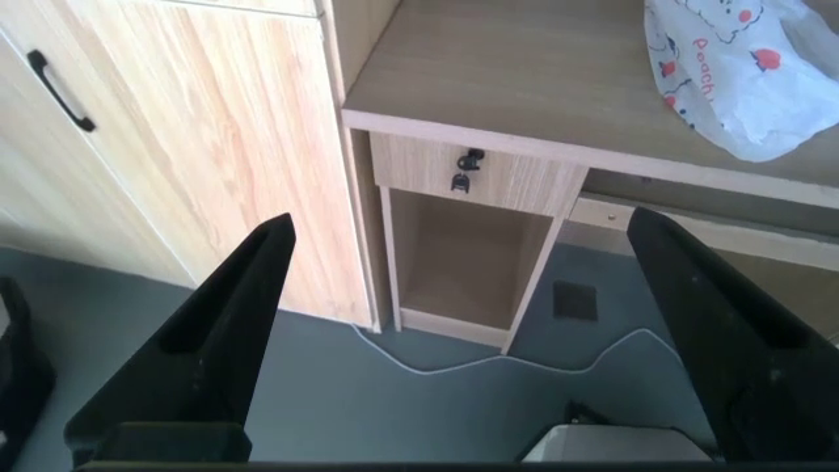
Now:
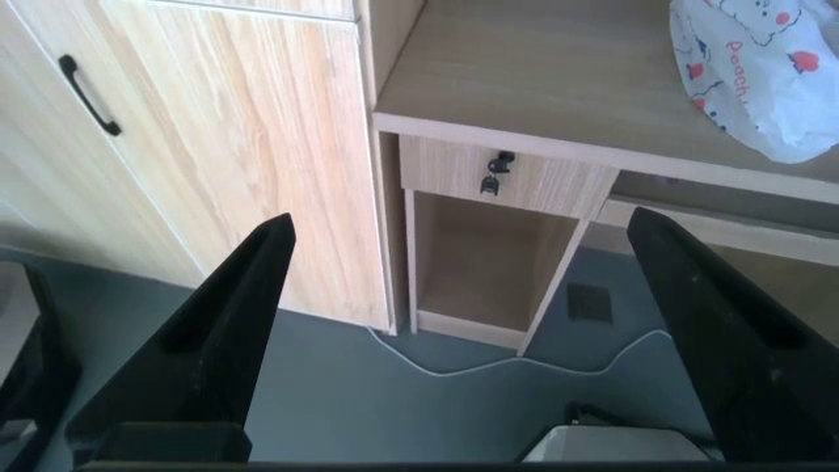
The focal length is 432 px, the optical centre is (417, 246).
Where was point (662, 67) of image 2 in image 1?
[636, 64]
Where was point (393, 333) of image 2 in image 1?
[377, 331]
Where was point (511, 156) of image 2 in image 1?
[481, 154]
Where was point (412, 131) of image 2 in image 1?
[382, 128]
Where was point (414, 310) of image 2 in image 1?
[397, 307]
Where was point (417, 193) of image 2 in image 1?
[392, 190]
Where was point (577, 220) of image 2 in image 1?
[551, 218]
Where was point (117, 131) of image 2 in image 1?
[91, 127]
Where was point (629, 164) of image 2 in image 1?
[598, 162]
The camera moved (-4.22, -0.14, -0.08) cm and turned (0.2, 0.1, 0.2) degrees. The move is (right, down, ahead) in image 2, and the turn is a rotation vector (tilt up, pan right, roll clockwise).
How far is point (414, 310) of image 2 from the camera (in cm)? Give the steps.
Same point in image 1: (397, 307)
Lens distortion: small
Corrected for the turn = (397, 307) rotated by (-0.2, -0.1, -0.2) degrees = (396, 309)
Shift in x = 396 - 414 = -18 px
Pixels from centre = 396 - 417 = -21 px
Depth = (focal length · move right - pixels from centre · move ahead) / shift = (432 · (-4.22) - (-21) · (-0.08)) / (-18) = (-1823.04 - 1.68) / (-18) = -1824.72 / (-18) = 101.4 cm
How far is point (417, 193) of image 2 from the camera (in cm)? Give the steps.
Same point in image 1: (392, 190)
Lens distortion: small
Corrected for the turn = (392, 190) rotated by (-0.2, -0.1, -0.2) degrees = (391, 192)
Shift in x = 391 - 417 = -26 px
Pixels from centre = 391 - 417 = -26 px
Depth = (focal length · move right - pixels from centre · move ahead) / shift = (432 · (-4.22) - (-26) · (-0.08)) / (-26) = (-1823.04 - 2.08) / (-26) = -1825.12 / (-26) = 70.2 cm
